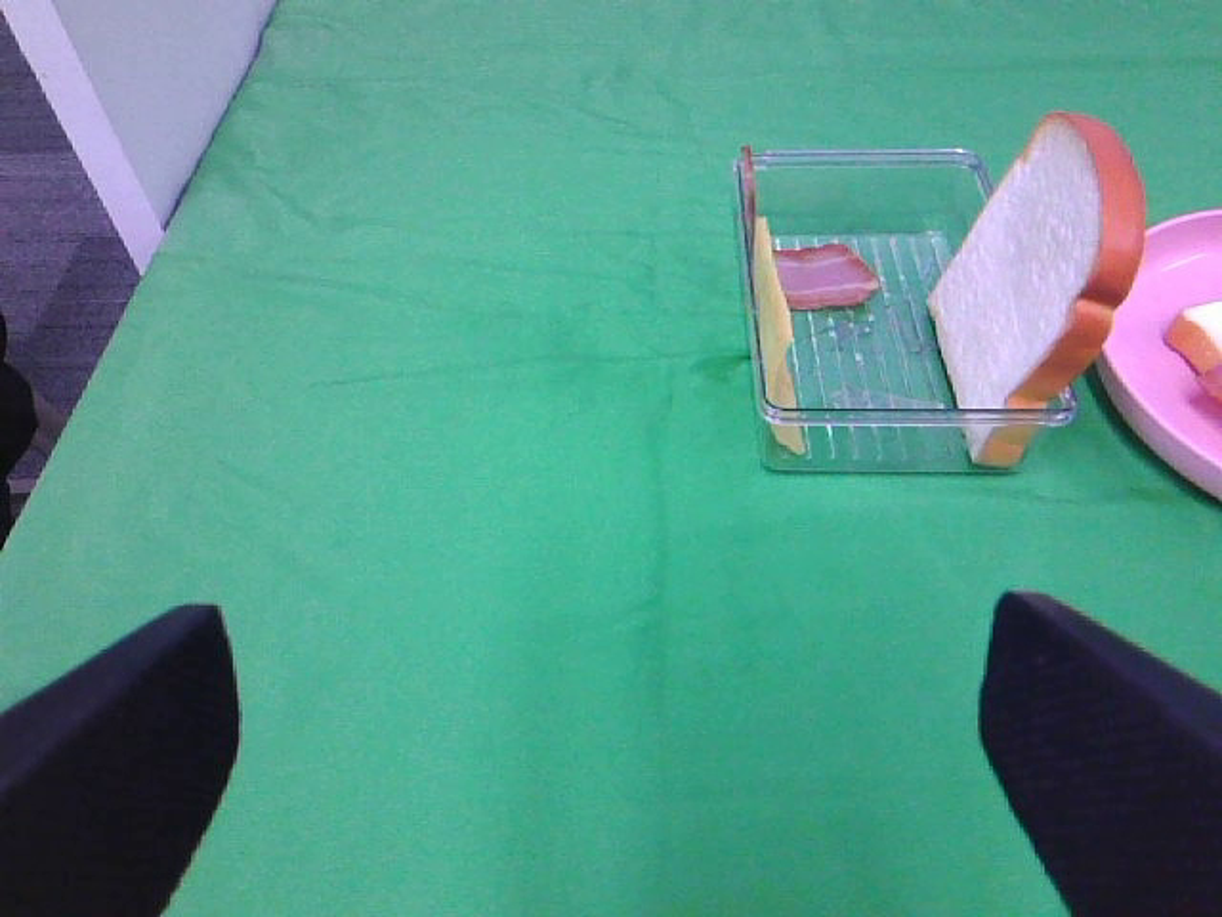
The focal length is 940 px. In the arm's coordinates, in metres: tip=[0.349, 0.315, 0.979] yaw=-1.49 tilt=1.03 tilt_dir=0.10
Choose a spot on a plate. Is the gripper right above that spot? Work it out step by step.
Plate: pixel (1156, 392)
Where the gripper would land: below the picture
Error right in the picture ≈ 0.263 m
Error up in the picture ≈ 0.241 m
Picture right, in the arm's axes = (cos(yaw), sin(yaw)) = (cos(-1.49), sin(-1.49)) = (0.081, -0.997)
Picture up, in the arm's axes = (-sin(yaw), cos(yaw)) = (0.997, 0.081)
Move = error right * picture right + error up * picture up = 0.263 * (0.081, -0.997) + 0.241 * (0.997, 0.081) = (0.262, -0.243) m
New position = tip + move = (0.349, 0.315) + (0.262, -0.243) = (0.611, 0.072) m
Distance to move = sqrt(0.262^2 + (-0.243)^2) = 0.357 m
Lined up (within 0.02 m)? 0.357 >= 0.02, so no
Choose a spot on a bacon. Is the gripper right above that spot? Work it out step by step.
Bacon: pixel (825, 276)
Where the gripper would land: below the picture
Error right in the picture ≈ 0.120 m
Error up in the picture ≈ 0.330 m
Picture right, in the arm's axes = (cos(yaw), sin(yaw)) = (cos(-1.49), sin(-1.49)) = (0.081, -0.997)
Picture up, in the arm's axes = (-sin(yaw), cos(yaw)) = (0.997, 0.081)
Move = error right * picture right + error up * picture up = 0.120 * (0.081, -0.997) + 0.330 * (0.997, 0.081) = (0.339, -0.093) m
New position = tip + move = (0.349, 0.315) + (0.339, -0.093) = (0.688, 0.222) m
Distance to move = sqrt(0.339^2 + (-0.093)^2) = 0.352 m
Lined up (within 0.02 m)? 0.352 >= 0.02, so no
